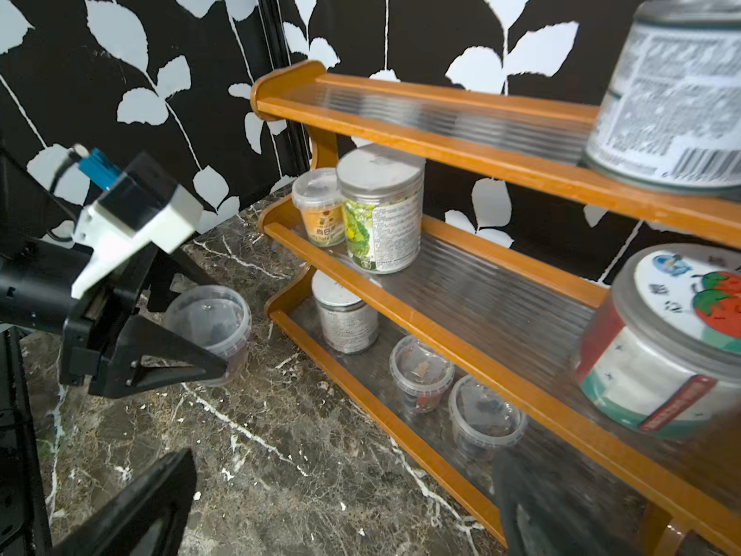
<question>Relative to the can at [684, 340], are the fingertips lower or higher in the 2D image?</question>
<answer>Lower.</answer>
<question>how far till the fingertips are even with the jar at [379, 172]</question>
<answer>Roughly 23.7 centimetres.</answer>
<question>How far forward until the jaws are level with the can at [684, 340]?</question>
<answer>Roughly 6.9 centimetres.</answer>
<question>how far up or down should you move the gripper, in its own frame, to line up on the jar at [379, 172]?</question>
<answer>Up: 4.7 centimetres.</answer>
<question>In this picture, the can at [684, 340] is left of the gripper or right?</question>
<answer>Right.</answer>
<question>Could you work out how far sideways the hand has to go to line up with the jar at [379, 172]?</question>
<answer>Right: 3.4 centimetres.</answer>
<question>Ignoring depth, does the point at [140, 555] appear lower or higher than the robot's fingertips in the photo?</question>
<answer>Lower.</answer>
